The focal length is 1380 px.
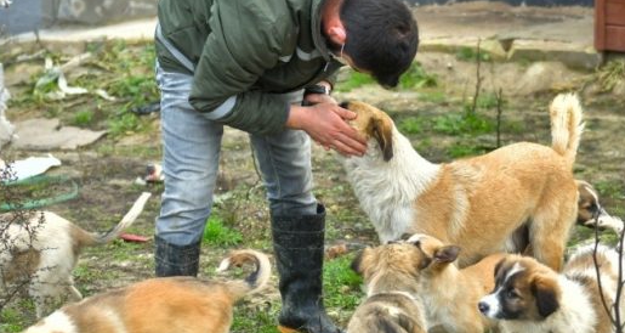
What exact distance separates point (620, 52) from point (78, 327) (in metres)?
7.94

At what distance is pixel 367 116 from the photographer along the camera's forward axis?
22.3 ft

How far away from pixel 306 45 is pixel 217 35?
0.42m

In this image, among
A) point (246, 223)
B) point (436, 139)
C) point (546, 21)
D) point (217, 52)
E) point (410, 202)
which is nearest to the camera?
point (217, 52)

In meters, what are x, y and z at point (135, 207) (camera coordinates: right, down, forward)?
(-0.95, 0.22, 7.37)

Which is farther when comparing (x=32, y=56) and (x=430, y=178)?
(x=32, y=56)

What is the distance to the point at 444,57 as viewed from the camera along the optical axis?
13.2m

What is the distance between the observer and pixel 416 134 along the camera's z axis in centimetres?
1133

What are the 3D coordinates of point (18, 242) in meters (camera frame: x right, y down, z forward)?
(-1.49, 0.39, 7.04)

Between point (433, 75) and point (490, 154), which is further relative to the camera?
point (433, 75)

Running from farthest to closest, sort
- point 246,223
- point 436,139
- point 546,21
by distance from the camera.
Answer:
point 546,21
point 436,139
point 246,223

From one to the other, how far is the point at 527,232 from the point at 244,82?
230cm

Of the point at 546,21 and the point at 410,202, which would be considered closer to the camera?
the point at 410,202

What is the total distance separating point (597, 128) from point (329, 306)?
15.0 ft

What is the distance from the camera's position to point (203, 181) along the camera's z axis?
615 centimetres

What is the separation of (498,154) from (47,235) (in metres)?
2.38

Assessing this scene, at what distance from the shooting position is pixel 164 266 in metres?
6.30

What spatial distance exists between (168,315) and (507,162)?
2243 mm

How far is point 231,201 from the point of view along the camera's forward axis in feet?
30.9

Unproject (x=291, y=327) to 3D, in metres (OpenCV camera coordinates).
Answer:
(-0.10, 0.80, 6.90)

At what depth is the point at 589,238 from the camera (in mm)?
8363

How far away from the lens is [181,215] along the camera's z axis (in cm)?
618

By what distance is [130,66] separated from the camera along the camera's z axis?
13880mm
